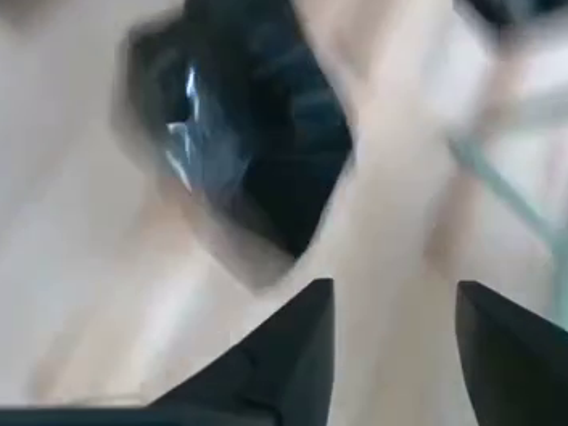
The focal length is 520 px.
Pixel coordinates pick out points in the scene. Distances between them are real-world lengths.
<question>Straight-line distance, the point at 137,155 to the point at 452,282?</question>
<answer>23.6 centimetres</answer>
<question>Straight-line distance, the point at 535,119 to the point at 361,256?</question>
<answer>23.2 centimetres</answer>
<question>Straight-line distance, the point at 124,232 to the point at 563,253?</question>
<answer>21.6 centimetres</answer>
<question>Is the point at 124,232 farther from the camera than the point at 452,282? Reply YES or NO.</question>
<answer>NO</answer>
<question>Say the depth of the point at 563,253.</question>
<answer>23.5 centimetres</answer>
<question>Estimate the distance from the camera to the point at 452,349.</question>
<answer>36.6 centimetres</answer>
<question>Which is the closer of the two, the point at 361,256 or the point at 137,155?</question>
<answer>The point at 137,155</answer>
